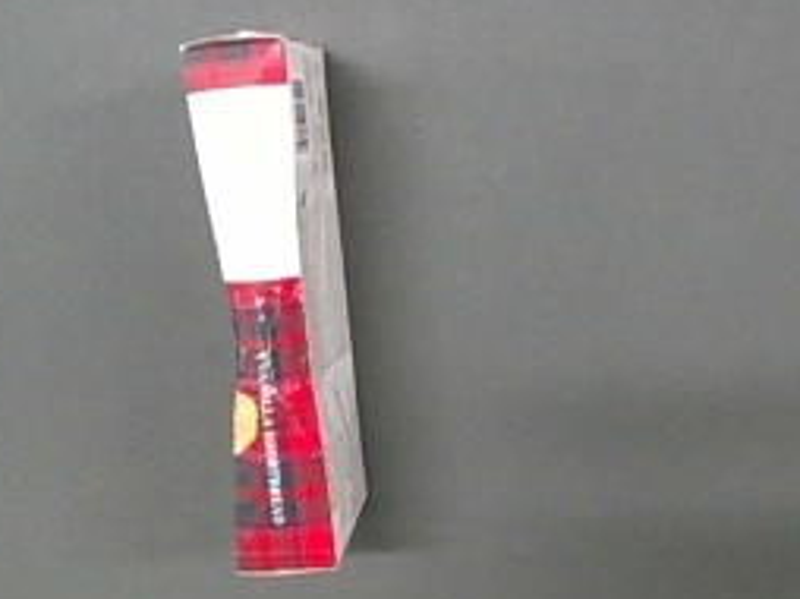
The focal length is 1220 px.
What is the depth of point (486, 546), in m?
0.557
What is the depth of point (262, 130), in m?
0.439
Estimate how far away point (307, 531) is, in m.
0.494
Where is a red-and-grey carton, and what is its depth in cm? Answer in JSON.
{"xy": [272, 307], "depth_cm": 47.8}
